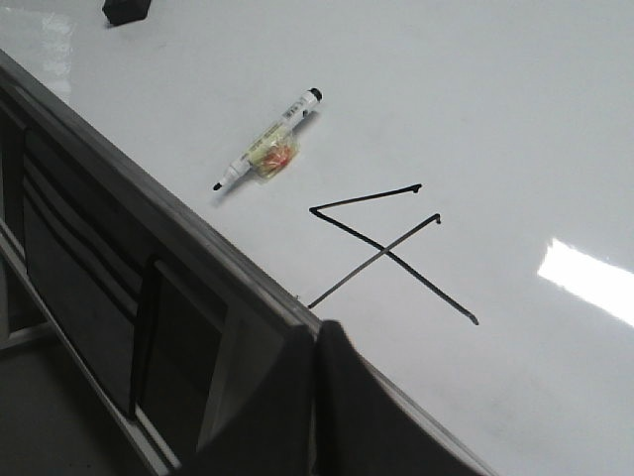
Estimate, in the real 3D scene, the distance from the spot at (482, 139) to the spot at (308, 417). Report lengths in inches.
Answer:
Roughly 14.1 in.
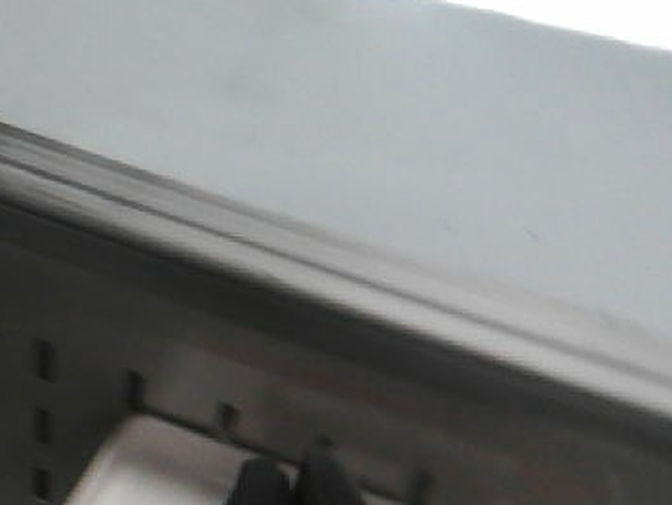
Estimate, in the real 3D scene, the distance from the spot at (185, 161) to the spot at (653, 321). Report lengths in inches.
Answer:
Roughly 5.0 in.
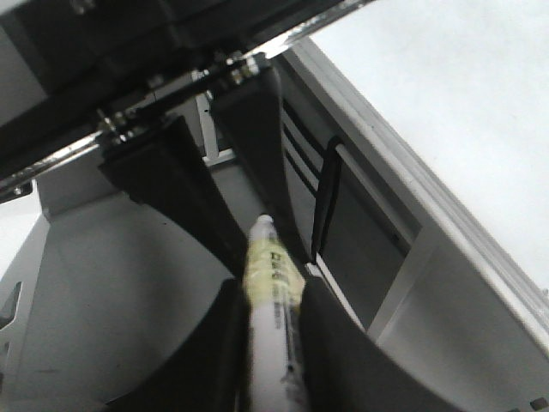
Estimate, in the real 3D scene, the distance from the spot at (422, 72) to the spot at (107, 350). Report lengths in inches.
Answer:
Roughly 41.9 in.
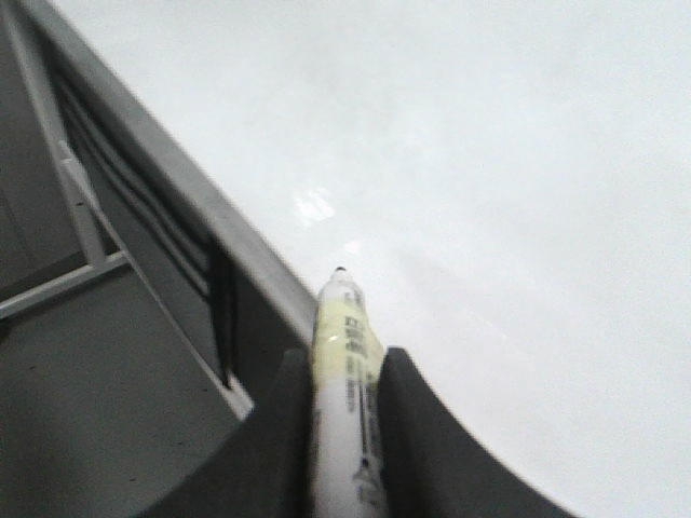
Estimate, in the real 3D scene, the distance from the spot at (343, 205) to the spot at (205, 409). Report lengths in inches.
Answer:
Roughly 36.5 in.
